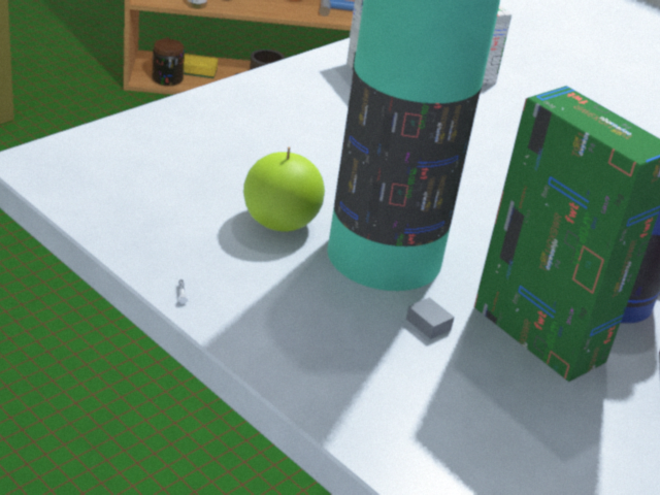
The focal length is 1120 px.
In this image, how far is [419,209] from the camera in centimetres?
77.9

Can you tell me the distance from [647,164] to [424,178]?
15.7cm

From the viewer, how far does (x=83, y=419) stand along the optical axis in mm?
1891

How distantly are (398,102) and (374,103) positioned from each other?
0.059ft

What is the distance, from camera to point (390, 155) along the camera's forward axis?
754mm

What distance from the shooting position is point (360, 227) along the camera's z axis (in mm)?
795

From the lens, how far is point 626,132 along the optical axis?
0.691 m

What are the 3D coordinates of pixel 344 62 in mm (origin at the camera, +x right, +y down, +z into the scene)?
(15, -184, 1115)

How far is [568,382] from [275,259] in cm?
22.9

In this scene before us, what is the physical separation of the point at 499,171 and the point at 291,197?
232 mm

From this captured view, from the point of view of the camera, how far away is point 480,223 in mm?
905

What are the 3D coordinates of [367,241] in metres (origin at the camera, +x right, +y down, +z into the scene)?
(0.027, -0.004, 0.798)

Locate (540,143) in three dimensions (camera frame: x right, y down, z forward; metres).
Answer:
(0.134, -0.066, 0.716)

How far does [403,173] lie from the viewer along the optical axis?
0.760 meters

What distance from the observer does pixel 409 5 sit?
694 mm

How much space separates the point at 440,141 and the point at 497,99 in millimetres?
357

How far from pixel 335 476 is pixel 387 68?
26.0 centimetres

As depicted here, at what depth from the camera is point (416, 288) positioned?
2.701 feet
